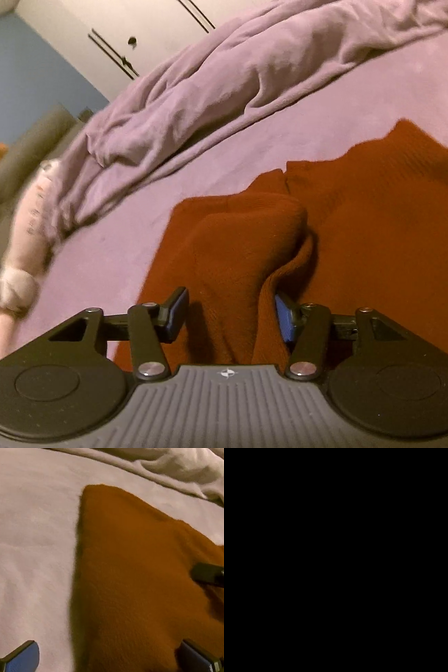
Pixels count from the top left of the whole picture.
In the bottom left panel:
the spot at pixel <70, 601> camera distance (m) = 0.20
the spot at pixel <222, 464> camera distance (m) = 0.55
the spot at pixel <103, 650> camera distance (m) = 0.14
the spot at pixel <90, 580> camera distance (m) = 0.18
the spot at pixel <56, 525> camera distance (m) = 0.26
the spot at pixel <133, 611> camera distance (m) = 0.16
